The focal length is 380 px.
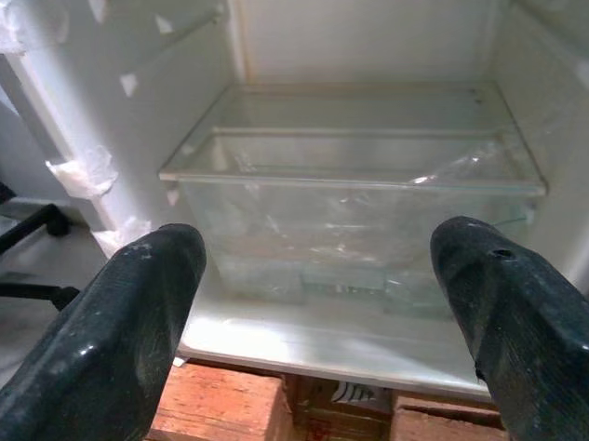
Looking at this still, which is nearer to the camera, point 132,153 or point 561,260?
point 561,260

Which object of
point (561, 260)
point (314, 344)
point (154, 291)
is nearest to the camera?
point (154, 291)

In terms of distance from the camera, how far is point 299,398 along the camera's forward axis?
68.1 cm

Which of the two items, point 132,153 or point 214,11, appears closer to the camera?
point 132,153

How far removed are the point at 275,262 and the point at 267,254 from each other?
0.018m

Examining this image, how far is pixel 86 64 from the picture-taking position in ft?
1.023

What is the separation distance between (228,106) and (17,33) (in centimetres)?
31.9

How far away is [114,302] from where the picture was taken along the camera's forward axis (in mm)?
62

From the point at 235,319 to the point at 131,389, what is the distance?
0.486 metres

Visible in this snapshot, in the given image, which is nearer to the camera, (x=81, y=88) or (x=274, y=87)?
(x=81, y=88)

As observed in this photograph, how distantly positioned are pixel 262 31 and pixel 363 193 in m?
0.318

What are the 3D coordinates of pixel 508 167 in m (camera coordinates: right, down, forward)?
(0.198, -0.049, 0.347)

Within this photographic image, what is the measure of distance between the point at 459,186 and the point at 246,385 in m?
0.376

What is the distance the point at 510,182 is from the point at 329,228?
186 mm

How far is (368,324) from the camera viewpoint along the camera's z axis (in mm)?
505

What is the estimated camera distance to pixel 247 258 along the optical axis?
502 millimetres

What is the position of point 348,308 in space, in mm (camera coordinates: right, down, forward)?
(74, 122, 523)

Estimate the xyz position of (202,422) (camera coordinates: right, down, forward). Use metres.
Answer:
(-0.118, 0.260, 0.485)

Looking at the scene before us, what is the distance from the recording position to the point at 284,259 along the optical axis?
490mm

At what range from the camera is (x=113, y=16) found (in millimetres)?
334

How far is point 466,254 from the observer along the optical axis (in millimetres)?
83

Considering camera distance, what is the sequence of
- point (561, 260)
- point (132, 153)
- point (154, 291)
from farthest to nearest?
point (132, 153) → point (561, 260) → point (154, 291)

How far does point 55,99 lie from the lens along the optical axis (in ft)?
0.948
